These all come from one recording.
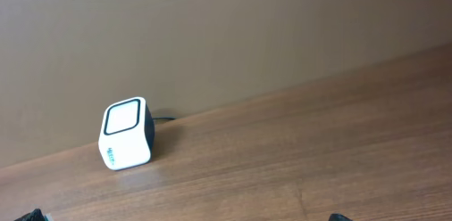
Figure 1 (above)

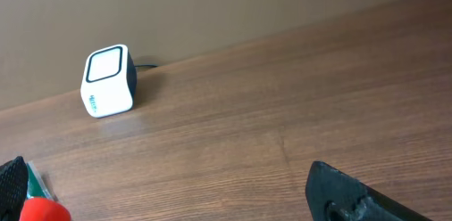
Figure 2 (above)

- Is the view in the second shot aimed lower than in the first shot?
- Yes.
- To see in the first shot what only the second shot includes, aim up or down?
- Down.
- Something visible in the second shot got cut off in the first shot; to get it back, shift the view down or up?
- Down.
